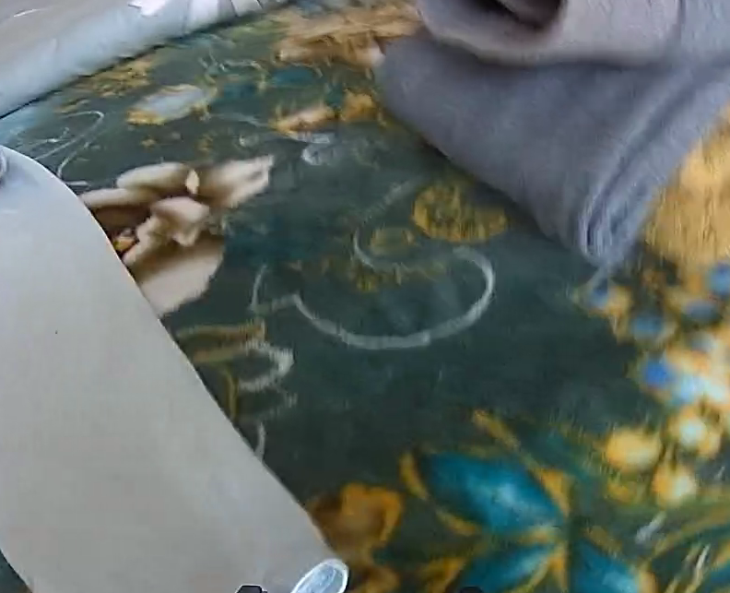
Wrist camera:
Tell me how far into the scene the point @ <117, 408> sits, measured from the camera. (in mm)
Somewhere near 225 millimetres.
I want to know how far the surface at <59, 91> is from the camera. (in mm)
Roughly 613 millimetres from the viewpoint.
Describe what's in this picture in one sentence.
Folded grey fabric sits at the upper right on a flower-patterned cloth, with a smooth pale grey shape along the left side.
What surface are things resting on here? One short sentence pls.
They're on a dark green fabric with a floral pattern.
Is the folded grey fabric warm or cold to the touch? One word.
Unknown
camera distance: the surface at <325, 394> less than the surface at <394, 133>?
Yes
